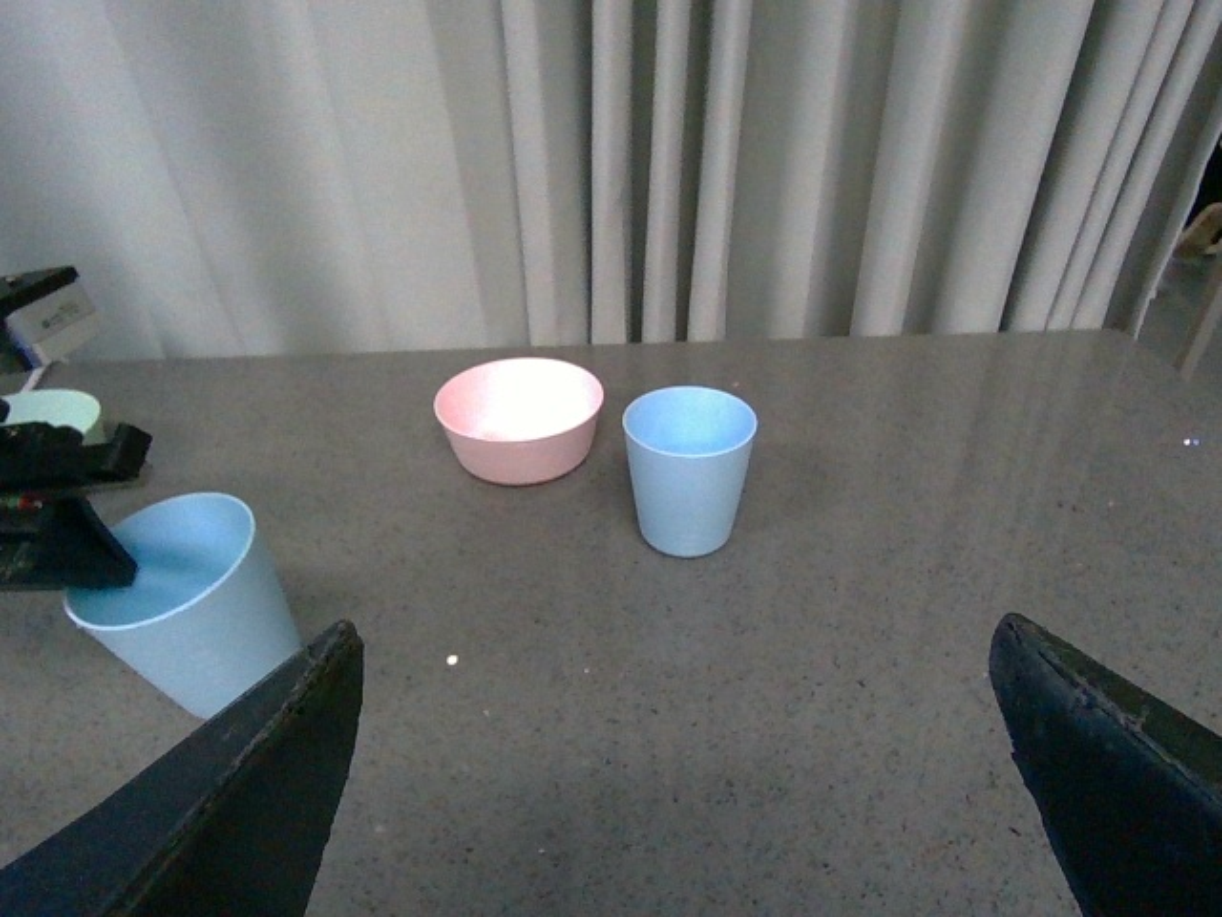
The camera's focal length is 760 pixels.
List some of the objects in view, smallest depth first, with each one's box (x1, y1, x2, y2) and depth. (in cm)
pink bowl: [433, 357, 603, 485]; 58.4 cm
white curtain: [0, 0, 1222, 359]; 62.4 cm

